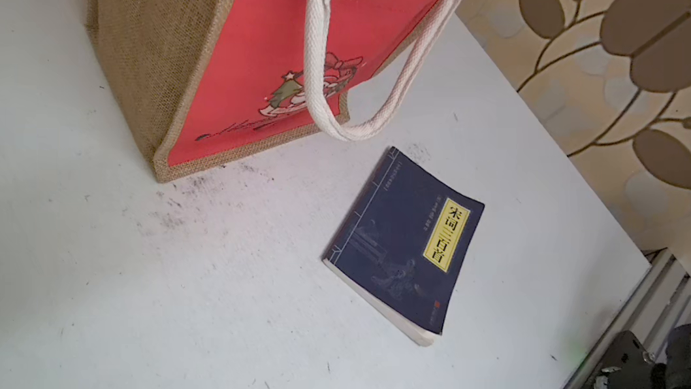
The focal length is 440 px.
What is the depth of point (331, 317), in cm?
41.4
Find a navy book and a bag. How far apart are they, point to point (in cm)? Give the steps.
Navy book: pixel (402, 241), depth ≈ 47.2 cm
Bag: pixel (237, 26), depth ≈ 28.5 cm
Difference in the image plane ≈ 22.1 cm
Depth difference = 47.2 - 28.5 = 18.7 cm
Distance = sqrt(difference in the image plane^2 + depth difference^2) = sqrt(22.1^2 + 18.7^2) = 28.9 cm
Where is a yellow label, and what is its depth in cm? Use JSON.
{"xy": [441, 244], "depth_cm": 48.8}
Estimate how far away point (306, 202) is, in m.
0.464
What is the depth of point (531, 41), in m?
0.738
